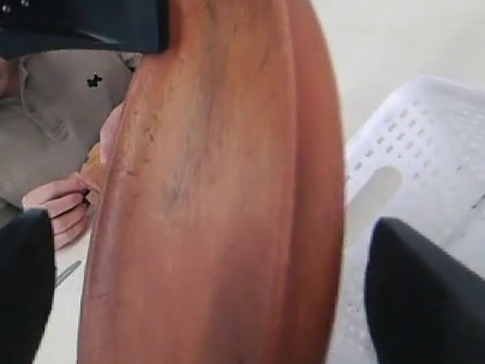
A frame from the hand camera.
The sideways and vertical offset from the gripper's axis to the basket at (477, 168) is 14.8cm to the right and 6.7cm down.
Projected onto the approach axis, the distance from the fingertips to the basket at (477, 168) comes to 18.0cm.
